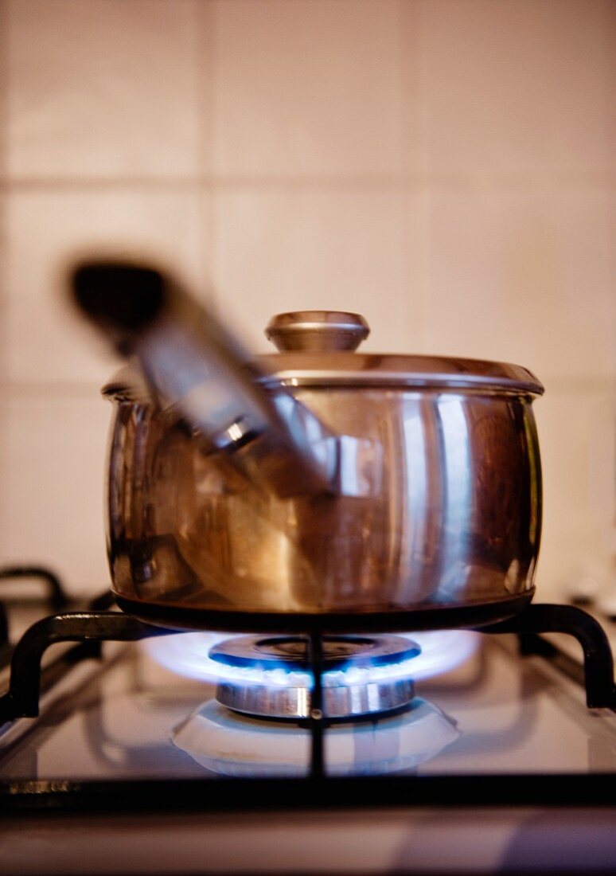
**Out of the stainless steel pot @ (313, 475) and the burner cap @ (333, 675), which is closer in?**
Going with the stainless steel pot.

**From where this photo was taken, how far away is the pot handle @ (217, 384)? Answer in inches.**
16.1 inches, roughly.

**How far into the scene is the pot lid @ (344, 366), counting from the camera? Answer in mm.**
That's 408 millimeters.

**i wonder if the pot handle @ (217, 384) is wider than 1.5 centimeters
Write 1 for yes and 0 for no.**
1

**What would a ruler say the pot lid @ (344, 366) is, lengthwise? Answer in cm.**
My estimate is 15.1 centimeters.

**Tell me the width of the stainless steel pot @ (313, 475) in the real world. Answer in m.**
About 0.155 meters.

